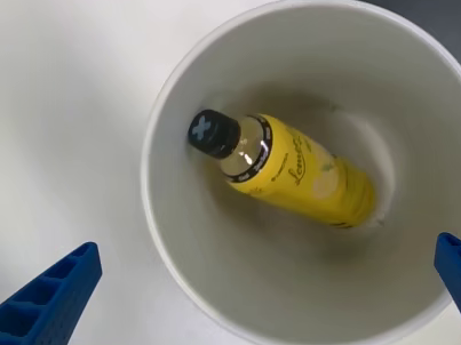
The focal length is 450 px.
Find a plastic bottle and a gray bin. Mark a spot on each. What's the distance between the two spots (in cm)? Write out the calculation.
Plastic bottle: pixel (285, 168), depth ≈ 33.3 cm
Gray bin: pixel (161, 209), depth ≈ 28.4 cm
Difference across the image ≈ 8.2 cm
Depth difference = 33.3 - 28.4 = 4.9 cm
Total distance = sqrt(difference across the image^2 + depth difference^2) = sqrt(8.2^2 + 4.9^2) = 9.6 cm
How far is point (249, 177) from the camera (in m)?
0.322
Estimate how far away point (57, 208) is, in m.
0.527
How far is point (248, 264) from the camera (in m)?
0.348
